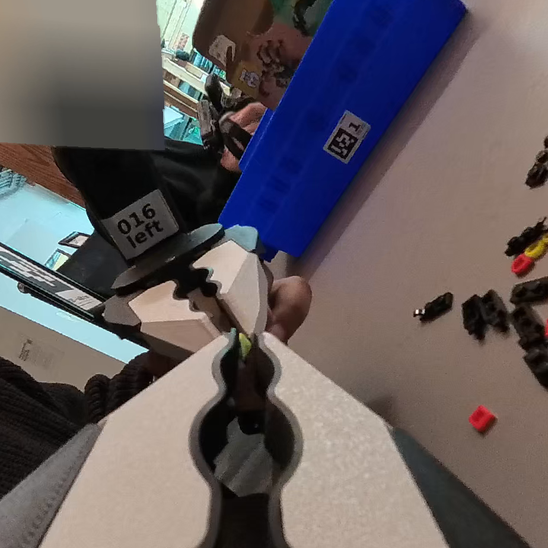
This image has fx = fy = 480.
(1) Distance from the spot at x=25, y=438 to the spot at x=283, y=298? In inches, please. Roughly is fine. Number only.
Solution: 8
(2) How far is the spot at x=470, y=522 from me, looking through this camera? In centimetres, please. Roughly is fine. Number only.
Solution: 7
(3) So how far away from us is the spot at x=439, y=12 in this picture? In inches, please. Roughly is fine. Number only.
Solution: 19
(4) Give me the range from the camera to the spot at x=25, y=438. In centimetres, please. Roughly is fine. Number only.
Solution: 29
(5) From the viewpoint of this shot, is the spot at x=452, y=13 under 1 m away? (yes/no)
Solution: Yes.
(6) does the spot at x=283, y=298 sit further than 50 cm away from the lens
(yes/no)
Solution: No.
